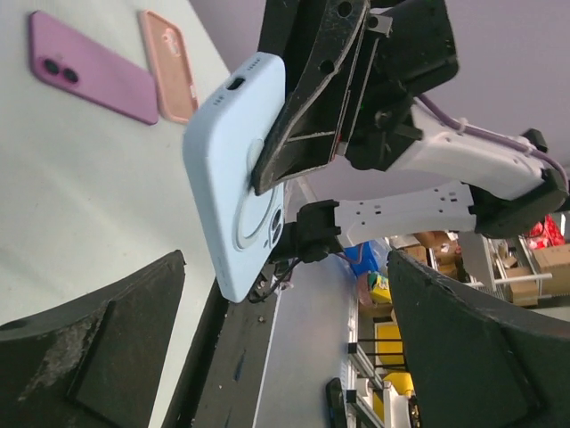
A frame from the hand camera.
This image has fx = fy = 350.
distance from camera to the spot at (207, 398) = 41.5 cm.
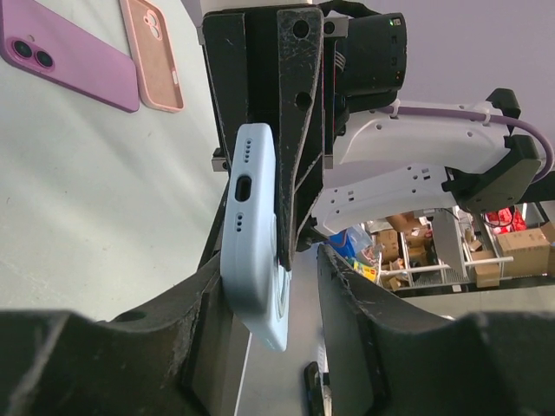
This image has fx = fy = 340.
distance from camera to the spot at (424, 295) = 426.4 cm.
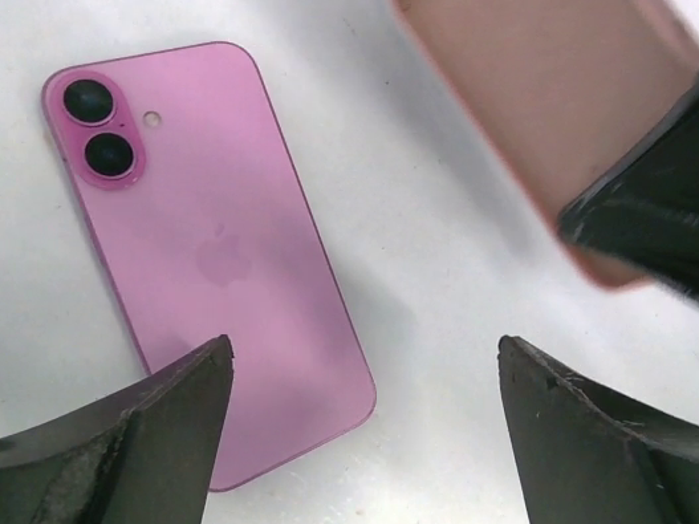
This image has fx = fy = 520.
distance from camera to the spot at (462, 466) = 20.6 cm.
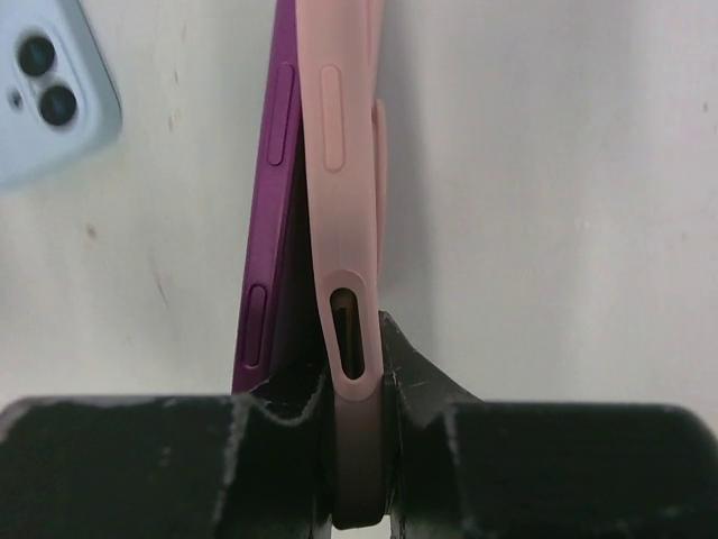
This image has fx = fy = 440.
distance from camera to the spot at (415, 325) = 16.1 cm.
